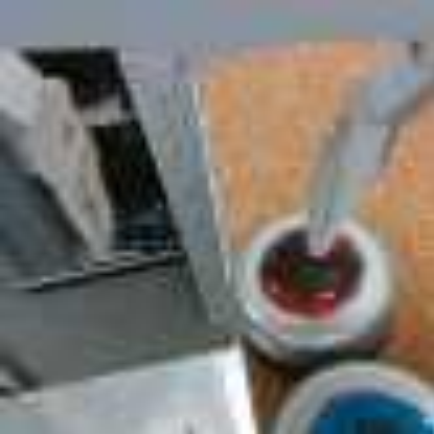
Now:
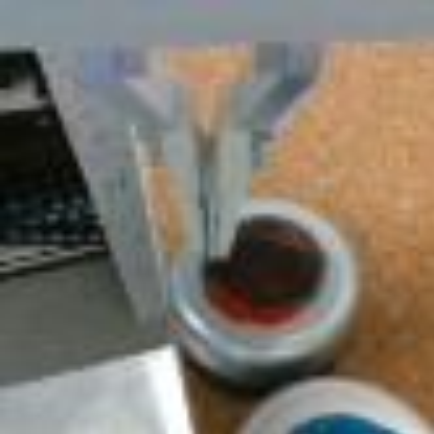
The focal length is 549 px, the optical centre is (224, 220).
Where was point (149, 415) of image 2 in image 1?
[221, 410]
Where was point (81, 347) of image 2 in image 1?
[159, 348]
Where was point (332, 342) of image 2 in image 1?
[368, 333]
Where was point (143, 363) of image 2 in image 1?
[215, 362]
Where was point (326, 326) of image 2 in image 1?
[363, 320]
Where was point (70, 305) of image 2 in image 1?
[149, 307]
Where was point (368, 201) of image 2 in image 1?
[412, 212]
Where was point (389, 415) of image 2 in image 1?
[412, 393]
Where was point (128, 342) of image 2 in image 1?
[203, 344]
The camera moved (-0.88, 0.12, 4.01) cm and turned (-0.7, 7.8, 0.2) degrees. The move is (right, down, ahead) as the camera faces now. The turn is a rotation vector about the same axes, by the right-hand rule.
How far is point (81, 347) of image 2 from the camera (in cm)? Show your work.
Same point in image 1: (159, 348)
Lens distortion: small
With the camera's turn undone = (159, 348) rotated by (0.7, -7.8, -0.2) degrees = (82, 345)
Parallax in y = 345 − 347 = -2 px, too small to triangulate
Depth ≈ 158.1 cm
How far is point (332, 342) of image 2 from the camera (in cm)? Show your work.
Same point in image 1: (368, 333)
Lens distortion: small
With the camera's turn undone = (368, 333) rotated by (0.7, -7.8, -0.2) degrees = (291, 323)
Parallax in x = 291 − 332 = -41 px
Pixels from centre = 291 − 224 = 67 px
Depth = (focal length × move right − pixels from centre × move ahead) ÷ parallax = (549 × (-0.88) − 67 × 4.01) ÷ (-41) = (-483.12 − 268.67) ÷ (-41) = -751.79 ÷ (-41) = 18.3 cm
